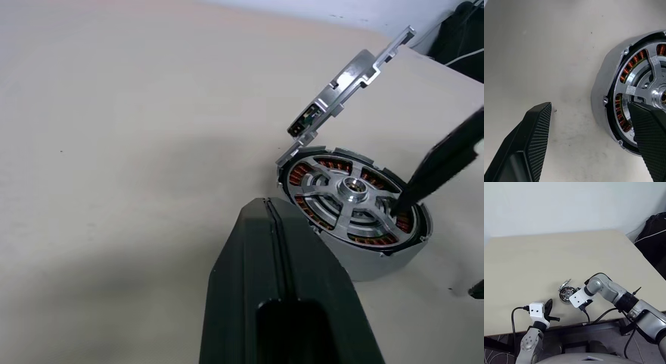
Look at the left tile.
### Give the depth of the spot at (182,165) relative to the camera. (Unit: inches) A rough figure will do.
8

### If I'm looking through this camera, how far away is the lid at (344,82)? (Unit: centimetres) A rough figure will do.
14

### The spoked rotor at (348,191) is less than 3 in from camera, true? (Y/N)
N

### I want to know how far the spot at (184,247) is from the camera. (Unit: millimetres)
155

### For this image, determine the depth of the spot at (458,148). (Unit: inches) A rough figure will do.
6

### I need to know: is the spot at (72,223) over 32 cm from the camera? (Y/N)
N

